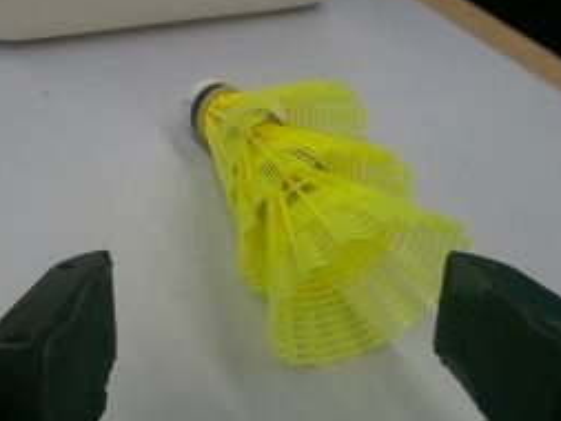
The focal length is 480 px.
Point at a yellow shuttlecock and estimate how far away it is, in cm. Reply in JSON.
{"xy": [344, 267], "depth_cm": 17.2}
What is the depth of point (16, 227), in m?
0.179
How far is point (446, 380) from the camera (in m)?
0.166
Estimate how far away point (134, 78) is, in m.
0.248
